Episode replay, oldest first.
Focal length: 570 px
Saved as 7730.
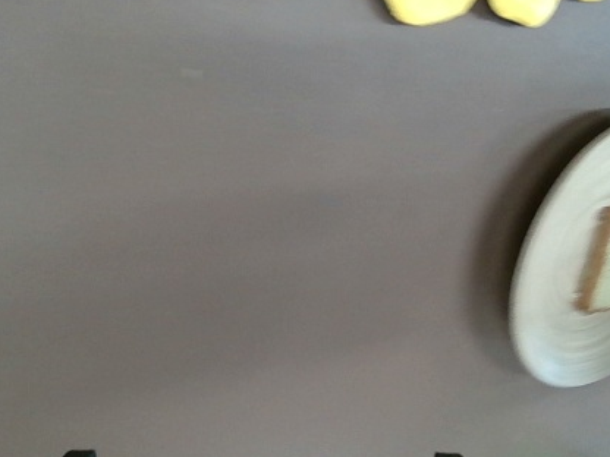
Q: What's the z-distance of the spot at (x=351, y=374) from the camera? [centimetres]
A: about 51.8 centimeters
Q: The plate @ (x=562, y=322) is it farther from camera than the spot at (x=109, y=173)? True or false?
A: true
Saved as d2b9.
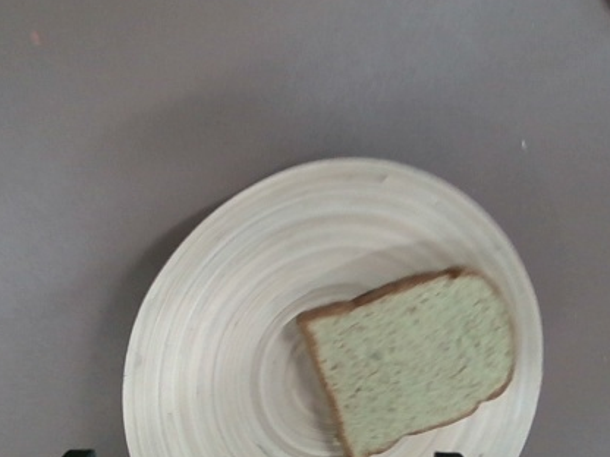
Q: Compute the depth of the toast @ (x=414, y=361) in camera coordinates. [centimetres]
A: about 39.4 centimeters
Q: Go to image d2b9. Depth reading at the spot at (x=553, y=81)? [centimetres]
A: about 46.4 centimeters
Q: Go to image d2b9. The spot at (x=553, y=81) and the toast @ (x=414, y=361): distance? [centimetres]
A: about 25.3 centimeters
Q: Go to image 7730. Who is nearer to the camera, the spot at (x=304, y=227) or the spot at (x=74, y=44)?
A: the spot at (x=74, y=44)
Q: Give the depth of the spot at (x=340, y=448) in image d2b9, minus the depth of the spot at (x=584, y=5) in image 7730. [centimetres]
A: -10.2 centimeters
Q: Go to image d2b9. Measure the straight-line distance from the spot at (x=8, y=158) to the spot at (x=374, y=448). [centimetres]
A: about 30.6 centimeters
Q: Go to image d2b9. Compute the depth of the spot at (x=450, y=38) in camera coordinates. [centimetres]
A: about 43.3 centimeters
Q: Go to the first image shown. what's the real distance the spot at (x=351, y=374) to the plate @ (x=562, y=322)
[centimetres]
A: about 25.3 centimeters
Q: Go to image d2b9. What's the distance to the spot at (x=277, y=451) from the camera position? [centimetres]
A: about 39.2 centimeters
